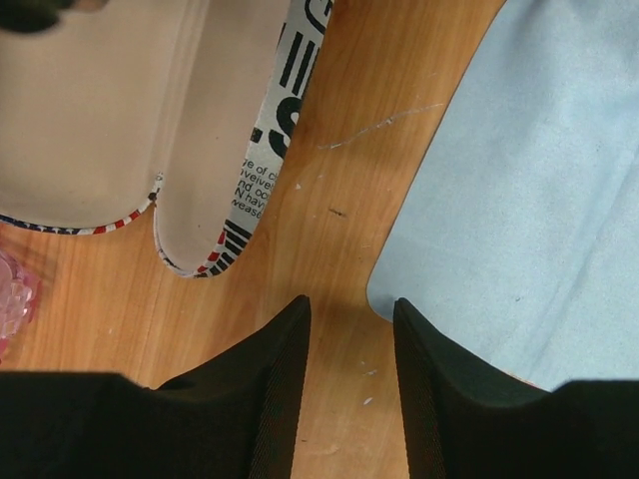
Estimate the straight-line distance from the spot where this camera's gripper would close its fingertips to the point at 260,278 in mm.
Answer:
34

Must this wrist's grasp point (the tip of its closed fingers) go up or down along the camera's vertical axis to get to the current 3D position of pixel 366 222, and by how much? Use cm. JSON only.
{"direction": "up", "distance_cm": 2.6}

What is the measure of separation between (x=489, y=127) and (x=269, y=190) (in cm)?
8.4

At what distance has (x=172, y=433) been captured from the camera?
0.045 metres

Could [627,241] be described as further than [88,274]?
No

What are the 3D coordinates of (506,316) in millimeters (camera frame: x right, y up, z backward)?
(67, -28, -149)

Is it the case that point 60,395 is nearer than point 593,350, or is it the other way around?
point 60,395

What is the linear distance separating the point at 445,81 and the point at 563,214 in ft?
0.203

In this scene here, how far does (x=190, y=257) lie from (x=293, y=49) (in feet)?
0.211

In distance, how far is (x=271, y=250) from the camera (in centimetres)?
16.0

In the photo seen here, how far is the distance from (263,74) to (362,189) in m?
0.060

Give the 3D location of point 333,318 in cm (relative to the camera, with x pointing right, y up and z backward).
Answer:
(0.6, -2.9, -15.8)

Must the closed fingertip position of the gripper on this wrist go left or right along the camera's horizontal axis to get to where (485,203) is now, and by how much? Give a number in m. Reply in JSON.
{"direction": "right", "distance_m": 0.049}

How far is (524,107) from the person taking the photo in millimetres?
145

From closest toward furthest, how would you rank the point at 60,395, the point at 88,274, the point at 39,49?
the point at 60,395, the point at 39,49, the point at 88,274

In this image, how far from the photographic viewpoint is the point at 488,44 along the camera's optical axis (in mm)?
145

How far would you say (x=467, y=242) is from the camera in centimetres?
15.0

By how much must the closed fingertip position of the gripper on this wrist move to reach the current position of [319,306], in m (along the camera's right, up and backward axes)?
(-0.010, -0.005, -0.010)

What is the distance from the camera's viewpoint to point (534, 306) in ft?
0.484

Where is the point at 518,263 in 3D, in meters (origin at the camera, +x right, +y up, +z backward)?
(0.070, -0.009, -0.148)

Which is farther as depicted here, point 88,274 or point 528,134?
point 88,274

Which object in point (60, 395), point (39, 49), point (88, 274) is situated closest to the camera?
point (60, 395)

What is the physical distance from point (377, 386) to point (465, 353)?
75 millimetres

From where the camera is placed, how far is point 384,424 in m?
0.157

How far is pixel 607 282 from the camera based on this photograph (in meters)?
0.143

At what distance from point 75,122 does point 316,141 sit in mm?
80

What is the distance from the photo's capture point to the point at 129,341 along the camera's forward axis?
0.554ft
